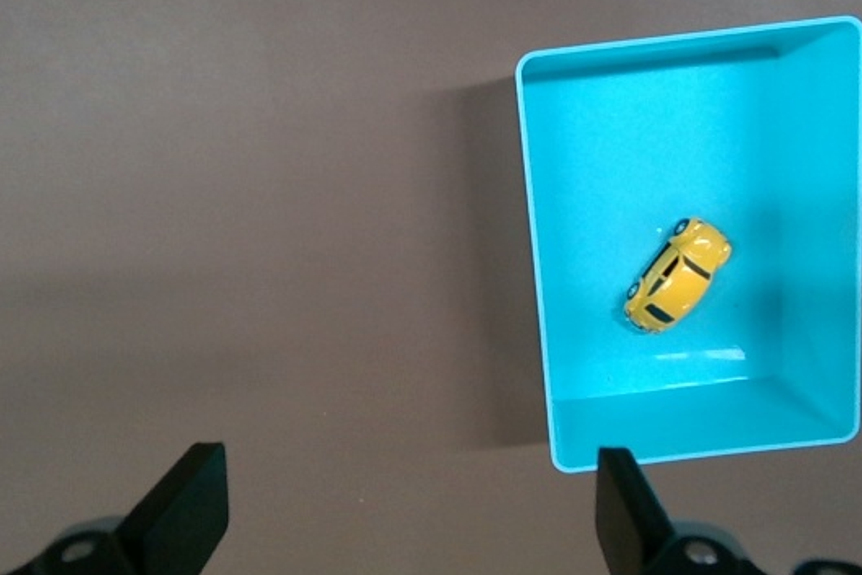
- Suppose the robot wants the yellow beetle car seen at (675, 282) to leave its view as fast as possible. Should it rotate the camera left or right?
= left
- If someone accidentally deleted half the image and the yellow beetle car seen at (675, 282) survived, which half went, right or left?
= left
